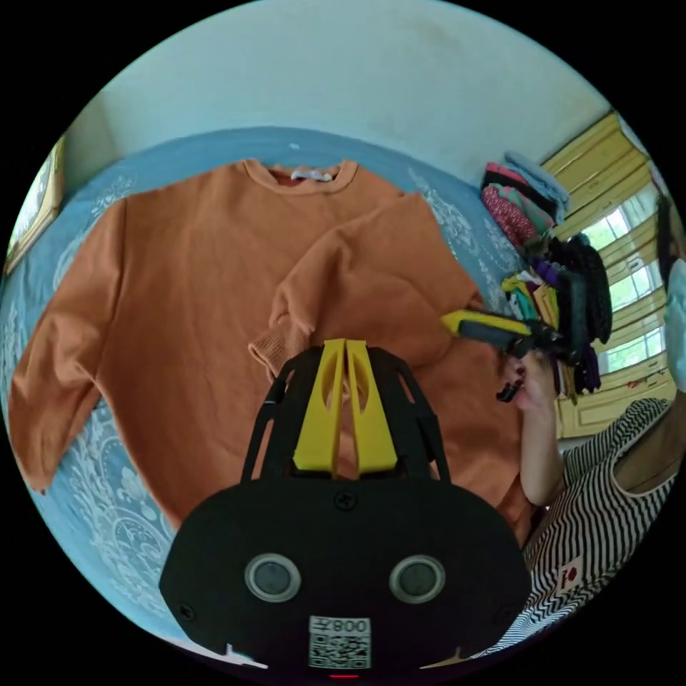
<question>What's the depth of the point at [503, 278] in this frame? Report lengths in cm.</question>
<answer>It's 51.6 cm away.</answer>
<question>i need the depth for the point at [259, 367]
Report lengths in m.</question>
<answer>It's about 0.204 m away.</answer>
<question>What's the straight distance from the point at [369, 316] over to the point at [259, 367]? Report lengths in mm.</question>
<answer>Looks like 152 mm.</answer>
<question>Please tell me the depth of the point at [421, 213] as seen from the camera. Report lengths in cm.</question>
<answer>The camera is 35.1 cm from the point at [421, 213].</answer>
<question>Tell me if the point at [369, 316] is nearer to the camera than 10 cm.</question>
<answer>Nope.</answer>
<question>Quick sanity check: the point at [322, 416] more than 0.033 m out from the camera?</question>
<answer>Yep.</answer>
